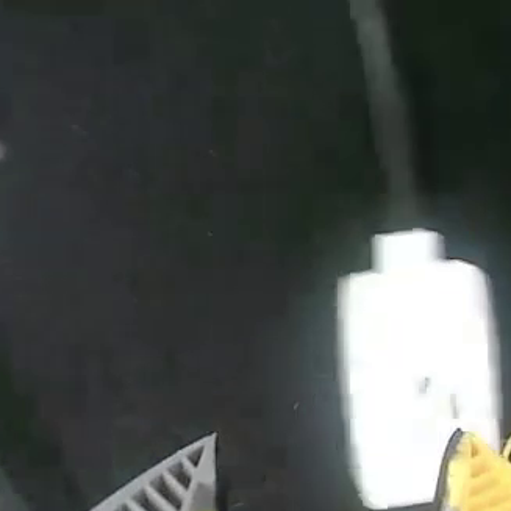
The camera is separated from the white socket at (418,369) by 7 inches.
